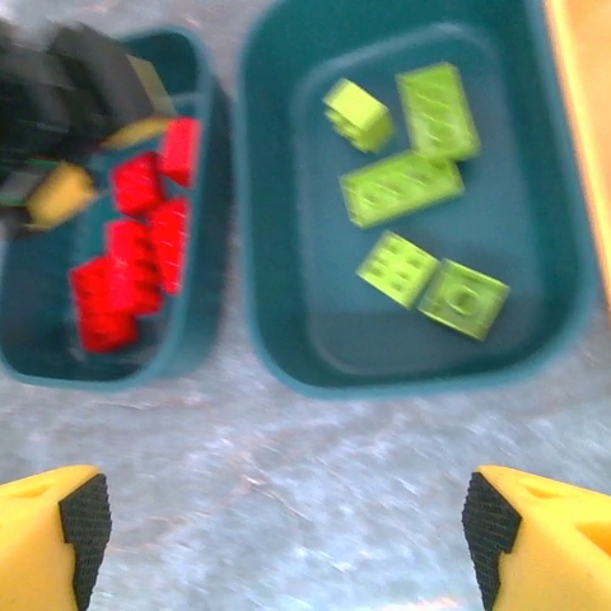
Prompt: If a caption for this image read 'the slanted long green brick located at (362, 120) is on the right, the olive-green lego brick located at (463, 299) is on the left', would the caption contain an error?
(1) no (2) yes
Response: 2

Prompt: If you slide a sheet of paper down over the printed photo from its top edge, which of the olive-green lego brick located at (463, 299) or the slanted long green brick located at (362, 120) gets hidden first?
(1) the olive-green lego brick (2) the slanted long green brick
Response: 2

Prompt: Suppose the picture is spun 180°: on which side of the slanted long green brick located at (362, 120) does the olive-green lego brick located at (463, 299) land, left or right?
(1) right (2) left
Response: 2

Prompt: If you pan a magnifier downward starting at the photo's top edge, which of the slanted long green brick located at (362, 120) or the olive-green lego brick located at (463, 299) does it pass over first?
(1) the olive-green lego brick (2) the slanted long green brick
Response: 2

